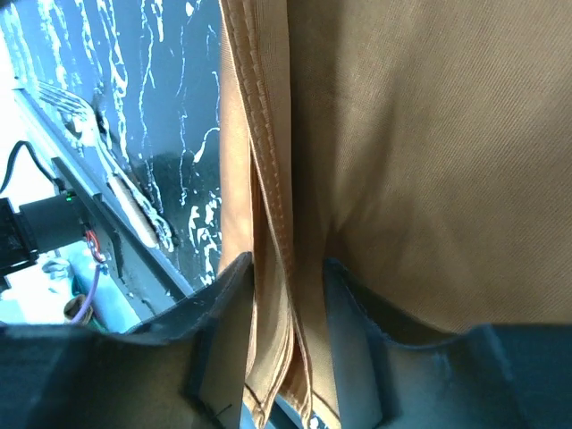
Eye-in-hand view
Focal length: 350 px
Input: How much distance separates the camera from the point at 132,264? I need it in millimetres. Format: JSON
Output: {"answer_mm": 378}
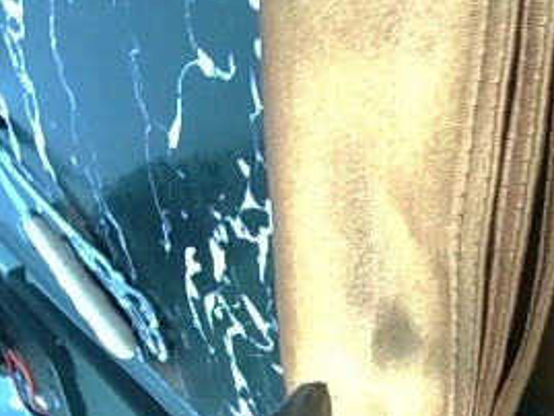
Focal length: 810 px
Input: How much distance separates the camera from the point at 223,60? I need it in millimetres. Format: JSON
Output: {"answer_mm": 193}
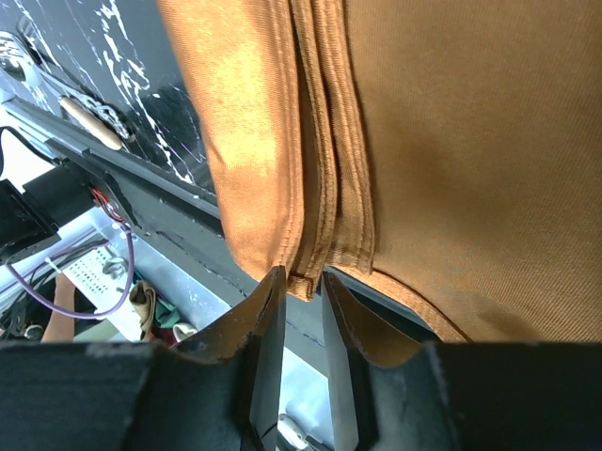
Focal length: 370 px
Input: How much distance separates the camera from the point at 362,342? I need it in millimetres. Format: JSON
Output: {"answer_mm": 76}
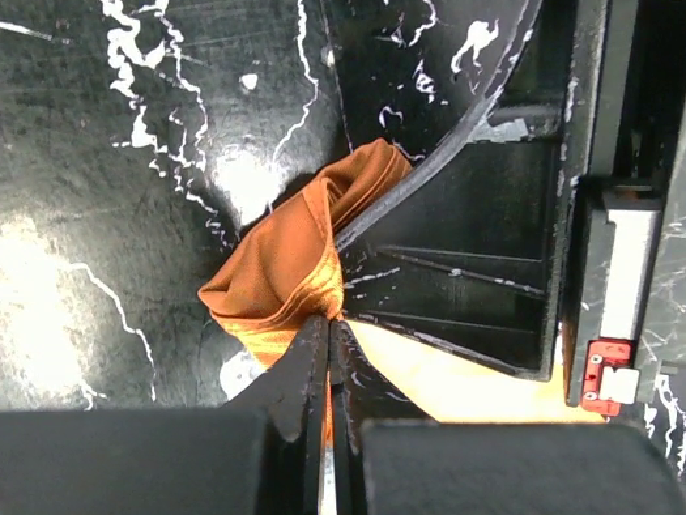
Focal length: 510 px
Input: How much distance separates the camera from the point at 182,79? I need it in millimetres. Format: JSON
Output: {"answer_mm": 152}
